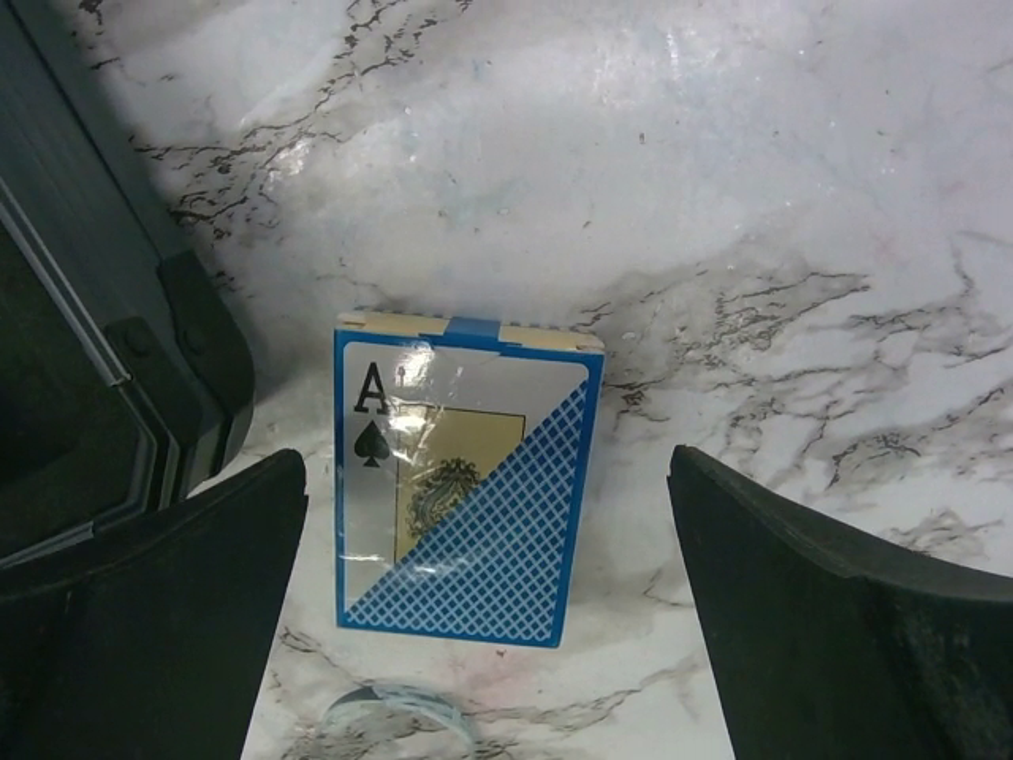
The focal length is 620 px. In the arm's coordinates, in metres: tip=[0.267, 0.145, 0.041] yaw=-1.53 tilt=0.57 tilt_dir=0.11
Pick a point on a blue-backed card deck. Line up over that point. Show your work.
Blue-backed card deck: at (466, 415)
Spot straight below the gripper: (489, 452)
Offset right in the picture ≈ -0.006 m
Offset up in the picture ≈ 0.010 m
Picture right, in the arm's axes = (cos(yaw), sin(yaw)) = (cos(-1.53), sin(-1.53)) = (0.041, -0.999)
Picture up, in the arm's axes = (-sin(yaw), cos(yaw)) = (0.999, 0.041)
Move = offset right * picture right + offset up * picture up = -0.006 * (0.041, -0.999) + 0.010 * (0.999, 0.041) = (0.010, 0.006) m
New position = tip + move = (0.267, 0.145) + (0.010, 0.006) = (0.277, 0.151) m
Length of the move = sqrt(0.010^2 + 0.006^2) = 0.012 m
Lined up to begin with (within 0.02 m)? 0.012 < 0.02, so yes
